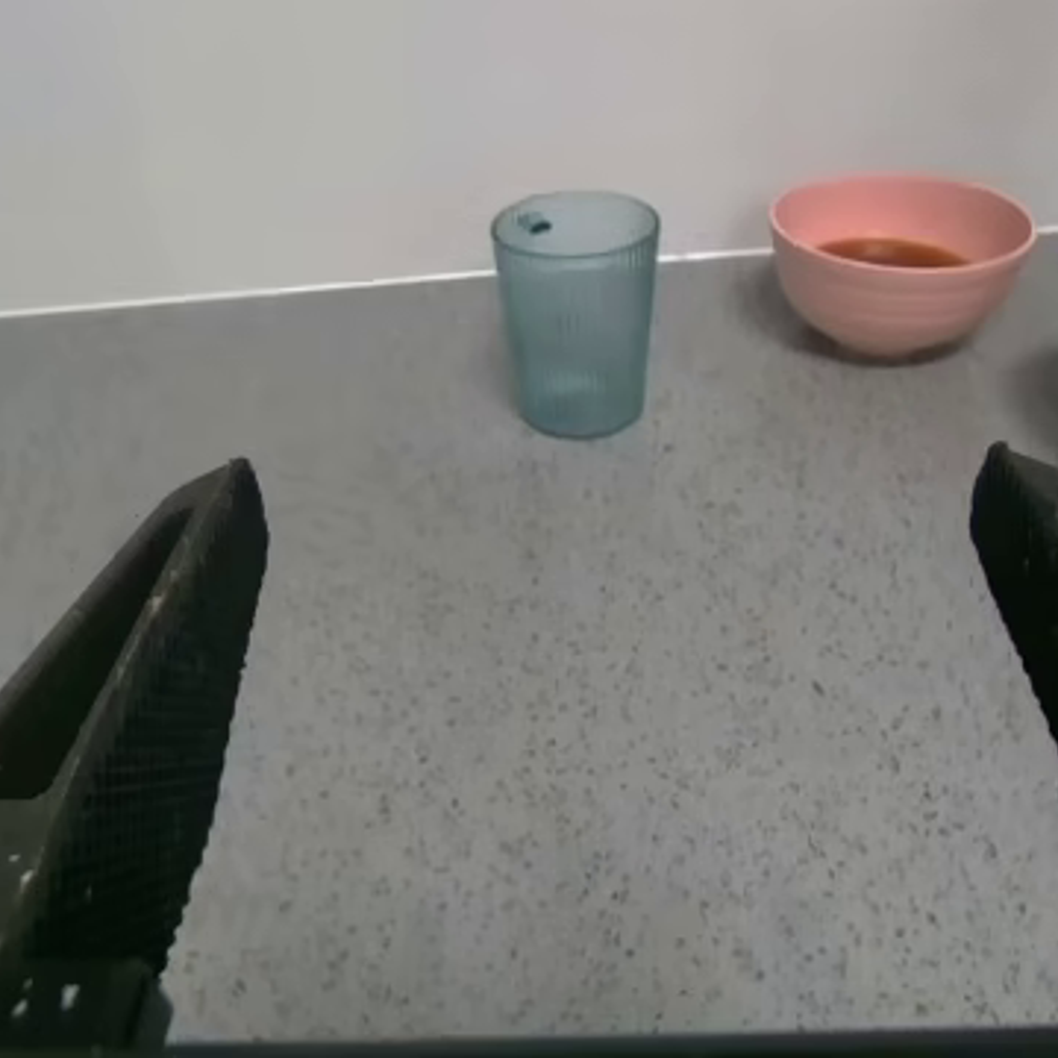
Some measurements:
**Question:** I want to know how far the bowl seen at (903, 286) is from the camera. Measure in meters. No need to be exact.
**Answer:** 0.50

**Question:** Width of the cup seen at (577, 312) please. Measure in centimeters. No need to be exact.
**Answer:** 7

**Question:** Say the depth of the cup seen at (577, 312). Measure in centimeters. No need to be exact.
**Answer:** 46

